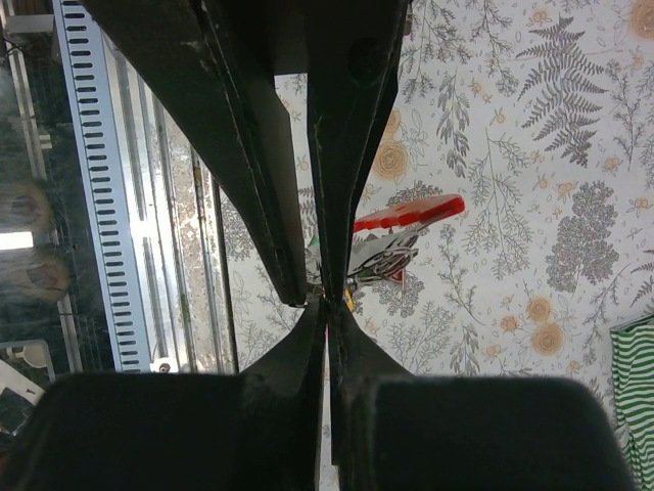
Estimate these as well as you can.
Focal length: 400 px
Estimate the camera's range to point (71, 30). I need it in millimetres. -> I'd estimate 375 millimetres.
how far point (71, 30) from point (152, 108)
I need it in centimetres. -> roughly 10.0 centimetres
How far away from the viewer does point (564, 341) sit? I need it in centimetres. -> That's 47.9 centimetres.
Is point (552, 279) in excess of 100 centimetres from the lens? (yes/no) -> No
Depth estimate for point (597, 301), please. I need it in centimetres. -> That's 47.3 centimetres.
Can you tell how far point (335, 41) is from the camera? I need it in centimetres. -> 7.5 centimetres, roughly.
